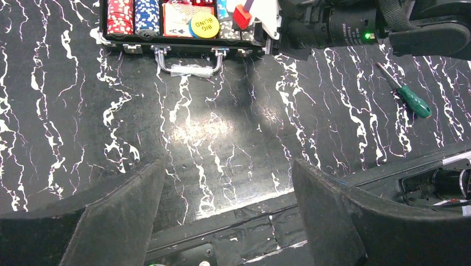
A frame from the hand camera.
Q1. Which way should the end effector shift to line up with the metal latch at 131,49, left or right? Answer in a sentence.
A1. Horizontally, the metal latch at 131,49 is offset from the gripper to the left.

Q2. How far forward of the tool tip is the metal latch at 131,49, along the tool axis? Answer in a sentence.
A2. The metal latch at 131,49 lies ahead of the gripper tips, along the gripper axis, by 11.1 in.

